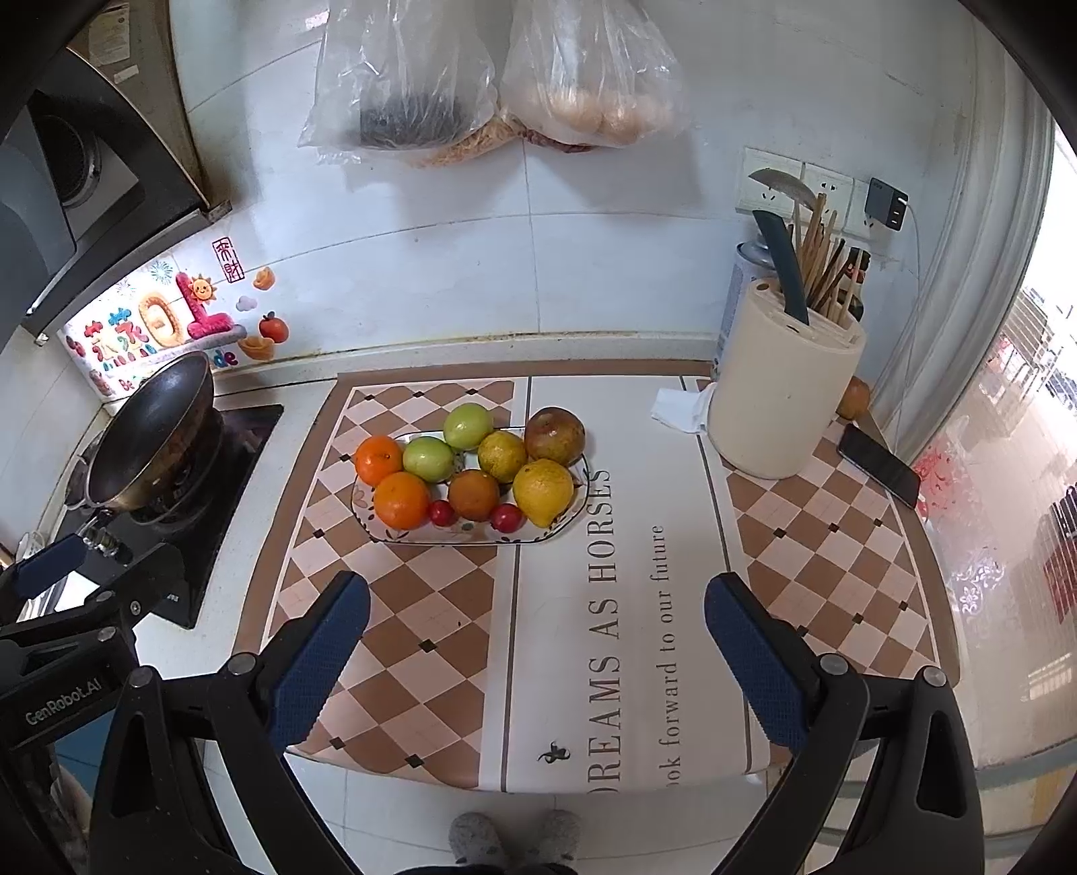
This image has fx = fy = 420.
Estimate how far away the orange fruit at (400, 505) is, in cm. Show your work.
Physical span ≈ 6.2 cm
Edges: (396, 529), (406, 472)
Span in the image = √((406 − 396)² + (529 − 472)²) = 58 px
Depth = focal length × physical span ÷ span in the image = 420 × 6.2 ÷ 58 = 44.9 cm
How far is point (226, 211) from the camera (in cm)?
36.1
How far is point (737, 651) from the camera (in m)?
0.09
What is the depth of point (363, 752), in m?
0.30
